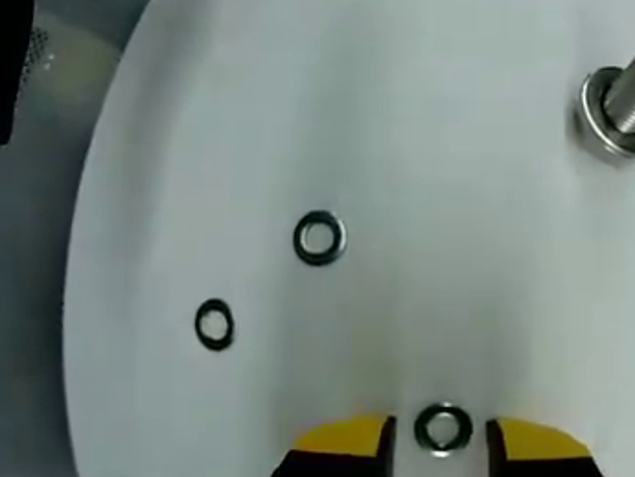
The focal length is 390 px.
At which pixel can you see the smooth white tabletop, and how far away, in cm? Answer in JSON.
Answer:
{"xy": [558, 280], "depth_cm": 11.0}

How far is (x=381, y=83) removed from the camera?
141 mm

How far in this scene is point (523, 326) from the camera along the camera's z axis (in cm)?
11.1

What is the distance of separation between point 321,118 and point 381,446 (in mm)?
114

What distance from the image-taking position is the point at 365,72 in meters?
0.144

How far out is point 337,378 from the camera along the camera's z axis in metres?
0.126

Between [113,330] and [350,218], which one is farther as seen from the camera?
[113,330]

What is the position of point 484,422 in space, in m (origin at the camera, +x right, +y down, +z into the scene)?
(0.052, 0.061, 0.109)

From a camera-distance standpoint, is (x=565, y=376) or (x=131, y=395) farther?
(x=131, y=395)

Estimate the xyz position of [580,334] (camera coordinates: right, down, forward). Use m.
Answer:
(0.085, 0.032, 0.105)

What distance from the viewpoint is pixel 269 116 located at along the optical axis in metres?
0.152

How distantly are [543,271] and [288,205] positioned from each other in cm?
9.2

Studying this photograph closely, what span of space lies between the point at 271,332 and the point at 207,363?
0.031m

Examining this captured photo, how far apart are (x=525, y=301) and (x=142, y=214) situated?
0.158 m

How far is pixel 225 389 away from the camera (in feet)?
0.452

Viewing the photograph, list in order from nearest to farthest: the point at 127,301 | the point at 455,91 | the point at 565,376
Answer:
the point at 565,376, the point at 455,91, the point at 127,301

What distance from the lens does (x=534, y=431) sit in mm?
80

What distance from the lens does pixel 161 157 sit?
6.53 inches

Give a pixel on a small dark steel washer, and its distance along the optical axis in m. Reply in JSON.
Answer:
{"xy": [446, 430], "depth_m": 0.113}
